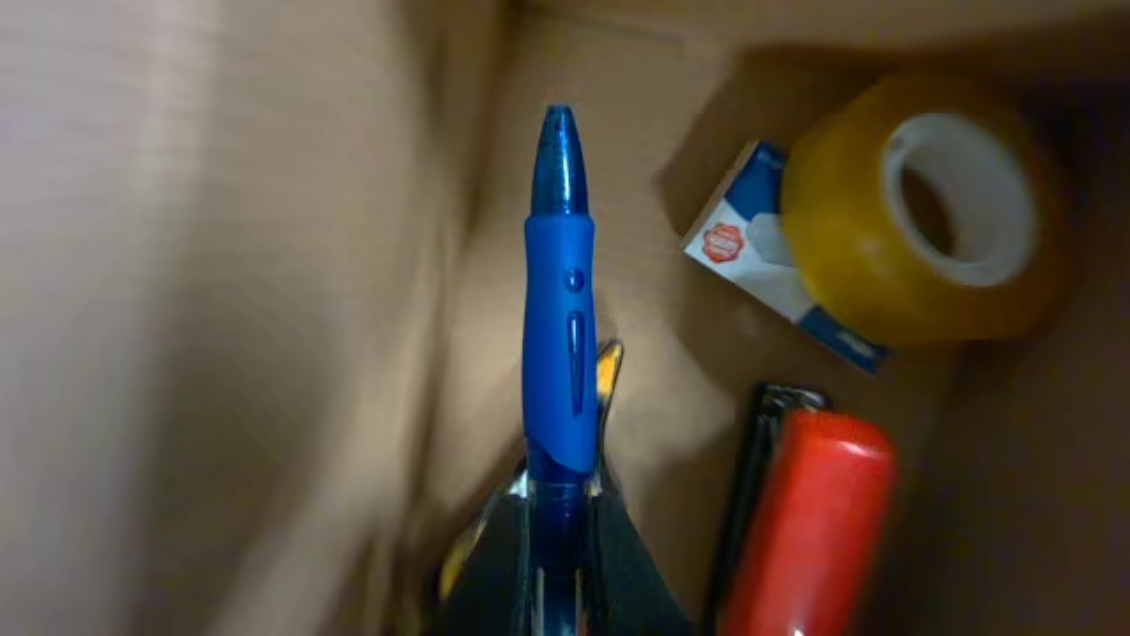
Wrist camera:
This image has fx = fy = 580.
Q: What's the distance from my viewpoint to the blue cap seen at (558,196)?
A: 9 centimetres
